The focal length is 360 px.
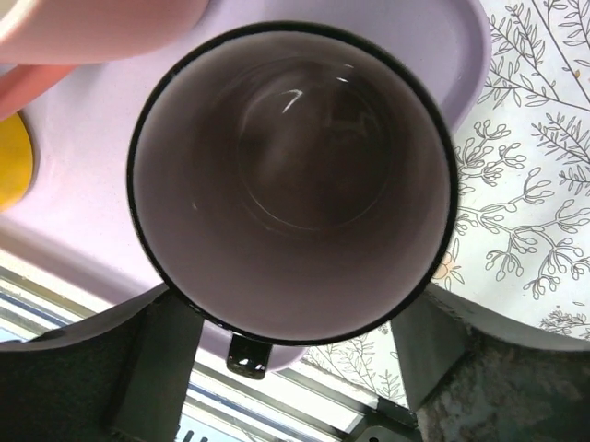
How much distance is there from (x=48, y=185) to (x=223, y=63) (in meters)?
0.160

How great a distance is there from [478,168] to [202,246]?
13.2 cm

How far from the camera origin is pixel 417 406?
109mm

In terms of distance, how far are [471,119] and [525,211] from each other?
0.177 feet

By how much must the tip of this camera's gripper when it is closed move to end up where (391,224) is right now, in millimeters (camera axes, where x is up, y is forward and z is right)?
(19, -11, 36)

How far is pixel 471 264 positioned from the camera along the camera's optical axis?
0.189 meters

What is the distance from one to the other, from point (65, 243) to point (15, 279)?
0.179ft

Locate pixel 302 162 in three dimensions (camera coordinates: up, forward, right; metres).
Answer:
(0.030, 0.172, 0.002)

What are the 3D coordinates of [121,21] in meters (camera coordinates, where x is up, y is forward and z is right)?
(0.057, 0.100, -0.050)

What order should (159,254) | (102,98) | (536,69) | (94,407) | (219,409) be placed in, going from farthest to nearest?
(219,409) → (102,98) → (536,69) → (159,254) → (94,407)

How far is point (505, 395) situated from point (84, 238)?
0.221m

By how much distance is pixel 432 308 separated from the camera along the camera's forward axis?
0.311ft

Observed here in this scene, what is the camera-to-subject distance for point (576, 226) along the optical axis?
0.174 meters

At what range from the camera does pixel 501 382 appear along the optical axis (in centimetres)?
6.3

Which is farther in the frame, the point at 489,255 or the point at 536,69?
the point at 489,255

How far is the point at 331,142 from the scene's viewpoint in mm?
166

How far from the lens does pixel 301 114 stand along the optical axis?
0.163 m

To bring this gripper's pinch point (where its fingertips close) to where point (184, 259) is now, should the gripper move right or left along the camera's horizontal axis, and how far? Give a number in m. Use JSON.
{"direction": "left", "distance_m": 0.036}

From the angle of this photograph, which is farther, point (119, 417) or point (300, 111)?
point (300, 111)

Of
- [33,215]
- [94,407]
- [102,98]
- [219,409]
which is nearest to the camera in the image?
[94,407]

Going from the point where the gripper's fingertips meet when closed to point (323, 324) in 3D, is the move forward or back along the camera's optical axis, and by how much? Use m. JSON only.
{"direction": "back", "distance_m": 0.038}

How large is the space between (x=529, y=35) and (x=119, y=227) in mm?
222

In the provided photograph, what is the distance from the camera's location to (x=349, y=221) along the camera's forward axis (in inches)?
7.03

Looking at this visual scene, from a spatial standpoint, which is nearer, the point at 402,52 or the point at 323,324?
the point at 323,324

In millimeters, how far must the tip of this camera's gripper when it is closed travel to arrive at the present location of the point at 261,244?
20

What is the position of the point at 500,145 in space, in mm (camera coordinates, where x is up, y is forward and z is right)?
(37, 166, 93)

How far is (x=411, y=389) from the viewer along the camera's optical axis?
11.4cm
